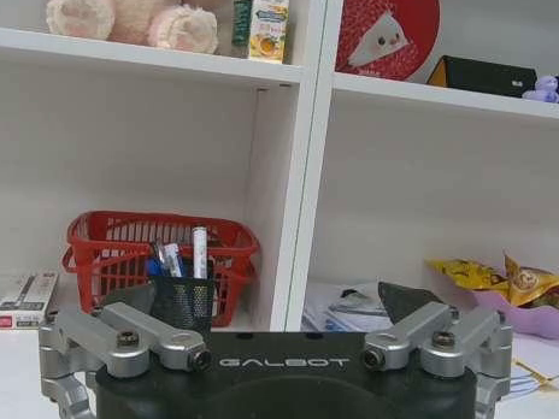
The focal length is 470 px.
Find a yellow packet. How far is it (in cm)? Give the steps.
Location: (530, 282)
Edges: (520, 305), (534, 269)
Size in pixels = sqrt((534 - 520)^2 + (305 - 269)^2) = 39 px
Actual size ≈ 6.1 cm
Distance = focal length * actual size / size in pixels = 470 * 6.1 / 39 = 73.5 cm
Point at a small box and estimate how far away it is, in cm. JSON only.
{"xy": [22, 311], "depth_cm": 56.7}
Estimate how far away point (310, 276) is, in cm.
81.8
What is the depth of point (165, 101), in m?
0.73
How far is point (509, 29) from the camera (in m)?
0.81
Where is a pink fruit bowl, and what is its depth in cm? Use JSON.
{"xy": [546, 323], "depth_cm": 68.8}
